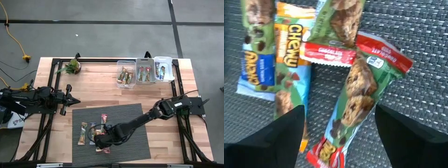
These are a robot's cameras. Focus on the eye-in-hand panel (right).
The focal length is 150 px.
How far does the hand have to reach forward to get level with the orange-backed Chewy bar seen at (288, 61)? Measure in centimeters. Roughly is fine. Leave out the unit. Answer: 2
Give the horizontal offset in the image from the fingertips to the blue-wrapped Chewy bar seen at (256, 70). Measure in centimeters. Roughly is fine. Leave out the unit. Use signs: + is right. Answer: -7
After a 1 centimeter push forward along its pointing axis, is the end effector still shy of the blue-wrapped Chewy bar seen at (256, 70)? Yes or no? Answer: yes
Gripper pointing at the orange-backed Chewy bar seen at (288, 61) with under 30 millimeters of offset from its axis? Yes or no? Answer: no
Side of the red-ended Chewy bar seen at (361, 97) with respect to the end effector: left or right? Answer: right
